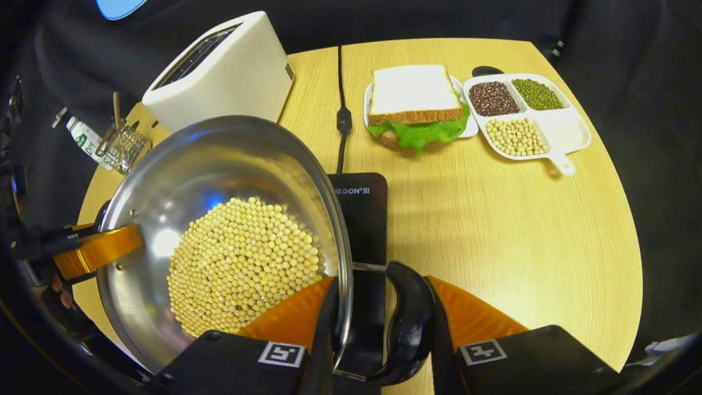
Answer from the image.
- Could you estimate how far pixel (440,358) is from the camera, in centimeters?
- about 6.9 cm
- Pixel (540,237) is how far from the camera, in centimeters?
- about 20.6 cm
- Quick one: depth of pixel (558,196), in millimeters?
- about 216 mm
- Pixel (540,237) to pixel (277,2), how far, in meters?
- about 0.697 m
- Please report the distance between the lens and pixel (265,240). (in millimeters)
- about 209 mm
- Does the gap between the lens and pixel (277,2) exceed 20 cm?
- yes
